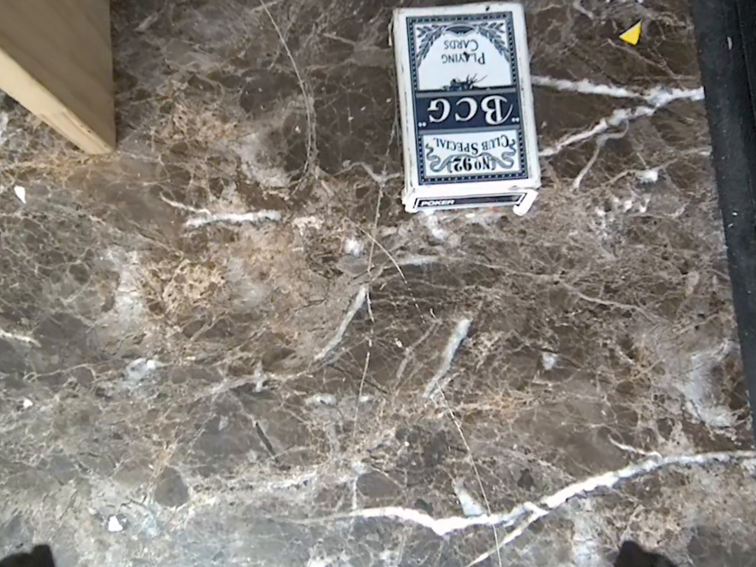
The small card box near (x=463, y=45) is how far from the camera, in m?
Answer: Around 0.287 metres.
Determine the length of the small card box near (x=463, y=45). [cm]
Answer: I'd guess 9.4 centimetres.
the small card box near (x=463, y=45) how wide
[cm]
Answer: Just about 6.5 centimetres.
